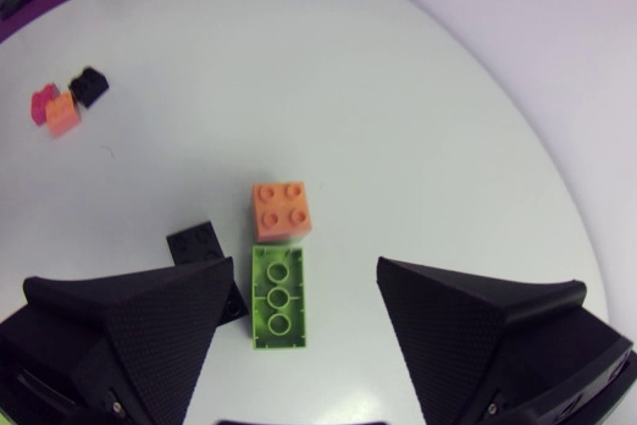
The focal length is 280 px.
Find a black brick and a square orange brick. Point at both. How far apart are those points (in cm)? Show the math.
Black brick: pixel (200, 246), depth: about 15.9 cm
Square orange brick: pixel (281, 210), depth: about 15.9 cm
Offset in the image plane: about 5.5 cm
Depth offset = 15.9 - 15.9 = 0.0 cm
Straight-line distance = sqrt(offset in the image plane^2 + depth offset^2) = sqrt(5.5^2 + 0.0^2) = 5.5 cm
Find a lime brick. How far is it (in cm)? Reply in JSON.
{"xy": [277, 294], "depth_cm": 15.8}
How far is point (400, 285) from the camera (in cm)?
9.5
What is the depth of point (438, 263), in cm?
21.5
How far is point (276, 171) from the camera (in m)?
0.212
